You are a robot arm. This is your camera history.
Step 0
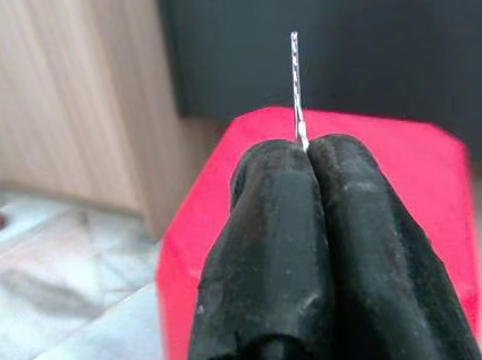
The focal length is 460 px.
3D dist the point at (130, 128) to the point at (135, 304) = 31.7 centimetres
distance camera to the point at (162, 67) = 84.3 centimetres
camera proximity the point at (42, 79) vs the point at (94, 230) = the point at (42, 79)
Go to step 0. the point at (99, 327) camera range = 83.3 centimetres
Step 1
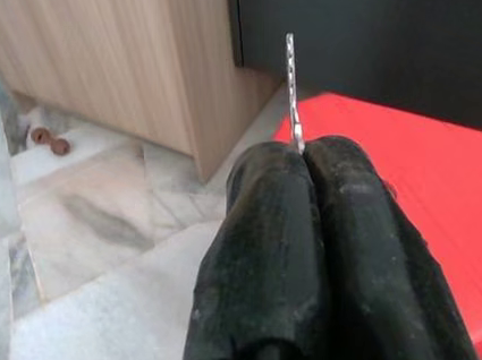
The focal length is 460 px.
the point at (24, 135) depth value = 113.5 centimetres
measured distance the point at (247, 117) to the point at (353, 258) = 100.4 centimetres
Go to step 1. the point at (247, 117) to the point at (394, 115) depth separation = 55.3 centimetres
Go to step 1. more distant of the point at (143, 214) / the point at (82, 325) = the point at (143, 214)
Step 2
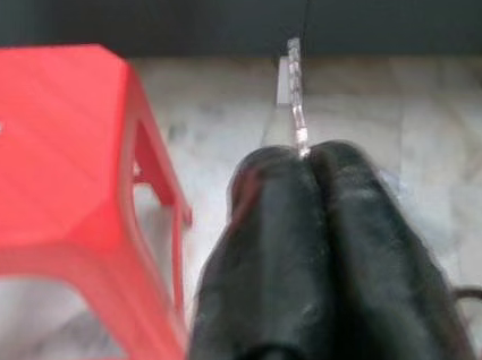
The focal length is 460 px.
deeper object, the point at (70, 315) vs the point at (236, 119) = the point at (236, 119)
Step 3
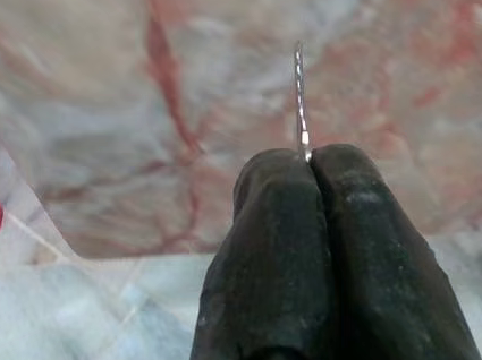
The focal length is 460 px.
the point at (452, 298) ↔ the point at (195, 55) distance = 30.6 centimetres
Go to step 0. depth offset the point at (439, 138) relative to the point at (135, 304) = -39.1 centimetres
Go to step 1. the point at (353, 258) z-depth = 6.1 centimetres
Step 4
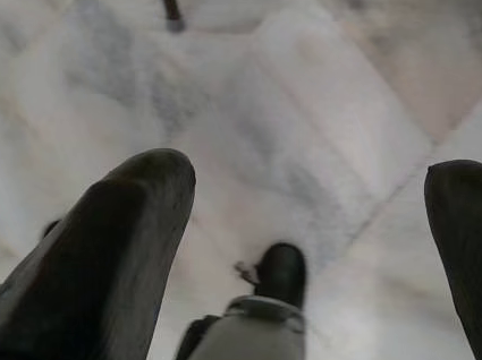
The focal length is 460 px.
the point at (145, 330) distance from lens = 7.8 centimetres
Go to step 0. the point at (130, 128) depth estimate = 79.4 centimetres
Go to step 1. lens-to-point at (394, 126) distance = 48.9 centimetres
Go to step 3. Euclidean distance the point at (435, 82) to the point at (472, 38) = 4.9 centimetres
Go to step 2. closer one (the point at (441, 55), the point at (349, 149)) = the point at (349, 149)
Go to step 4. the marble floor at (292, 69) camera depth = 62.8 centimetres
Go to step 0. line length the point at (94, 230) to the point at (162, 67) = 38.4 centimetres
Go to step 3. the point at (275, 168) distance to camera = 7.8 centimetres
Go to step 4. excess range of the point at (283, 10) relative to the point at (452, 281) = 54.1 centimetres
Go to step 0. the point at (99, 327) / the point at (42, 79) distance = 43.2 centimetres
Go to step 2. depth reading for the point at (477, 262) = 82.0 centimetres
